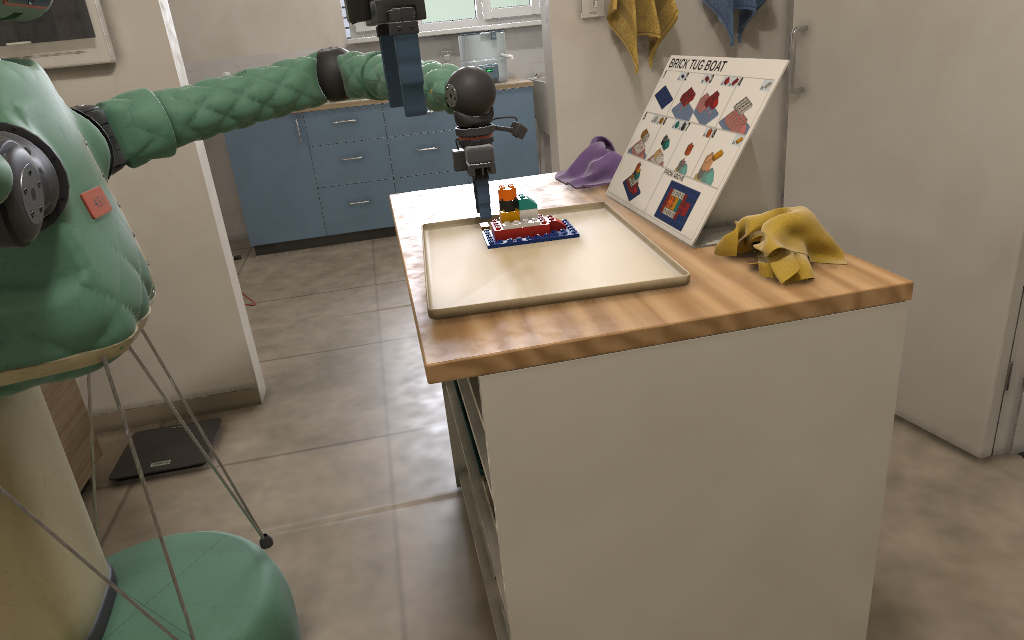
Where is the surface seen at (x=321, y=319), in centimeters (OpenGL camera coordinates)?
(-91.3, 0.2, -341.1)

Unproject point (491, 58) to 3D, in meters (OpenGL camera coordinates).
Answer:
(-0.130, 1.653, -4.500)

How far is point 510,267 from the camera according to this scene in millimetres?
1103

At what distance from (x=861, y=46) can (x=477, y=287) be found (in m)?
1.581

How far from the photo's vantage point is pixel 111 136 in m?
1.311

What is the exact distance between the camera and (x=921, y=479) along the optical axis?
6.198 ft

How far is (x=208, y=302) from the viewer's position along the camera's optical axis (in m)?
2.484

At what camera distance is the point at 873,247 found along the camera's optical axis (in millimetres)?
2110

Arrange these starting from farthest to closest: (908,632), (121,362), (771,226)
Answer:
(121,362)
(908,632)
(771,226)

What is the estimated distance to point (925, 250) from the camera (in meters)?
1.948

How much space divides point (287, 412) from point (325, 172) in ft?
7.434

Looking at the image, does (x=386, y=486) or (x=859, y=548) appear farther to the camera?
(x=386, y=486)

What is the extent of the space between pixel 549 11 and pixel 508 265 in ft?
5.158

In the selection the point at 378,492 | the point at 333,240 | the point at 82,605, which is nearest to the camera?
the point at 82,605

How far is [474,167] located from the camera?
1238 mm

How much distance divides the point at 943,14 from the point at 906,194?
0.458 meters

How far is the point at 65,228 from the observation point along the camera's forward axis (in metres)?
1.017

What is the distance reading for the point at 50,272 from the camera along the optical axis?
1.026 meters

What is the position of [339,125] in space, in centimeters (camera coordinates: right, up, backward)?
(-105.3, 118.7, -434.5)

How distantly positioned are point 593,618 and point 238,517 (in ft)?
4.436

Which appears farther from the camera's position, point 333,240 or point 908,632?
point 333,240

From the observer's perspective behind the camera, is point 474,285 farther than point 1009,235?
No

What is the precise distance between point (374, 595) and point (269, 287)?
2.621m
